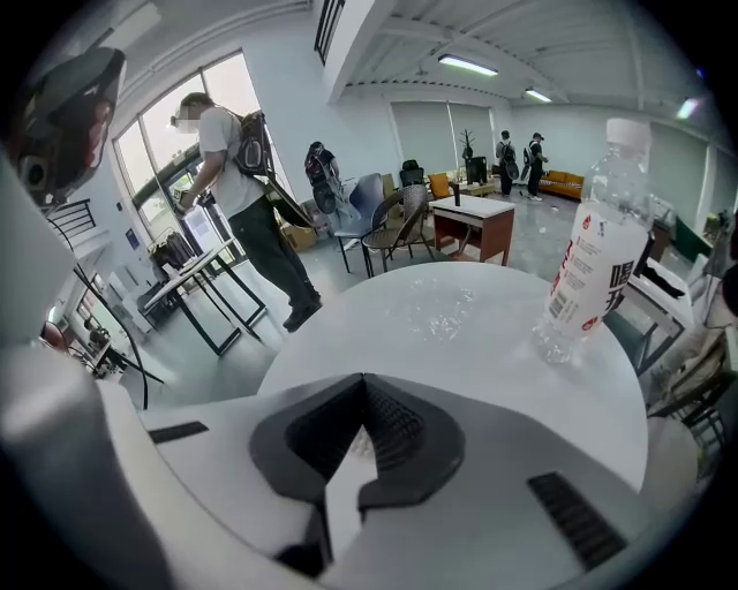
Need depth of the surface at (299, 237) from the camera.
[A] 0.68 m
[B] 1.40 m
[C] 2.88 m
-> C
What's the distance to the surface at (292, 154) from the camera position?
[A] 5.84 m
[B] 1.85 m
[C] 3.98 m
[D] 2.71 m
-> D
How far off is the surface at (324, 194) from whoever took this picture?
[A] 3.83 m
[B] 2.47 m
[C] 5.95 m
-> B
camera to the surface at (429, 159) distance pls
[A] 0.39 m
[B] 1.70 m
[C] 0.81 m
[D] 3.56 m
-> D
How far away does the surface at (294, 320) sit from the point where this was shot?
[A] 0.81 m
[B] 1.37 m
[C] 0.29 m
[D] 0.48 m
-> B
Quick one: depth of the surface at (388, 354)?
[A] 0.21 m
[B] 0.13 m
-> A
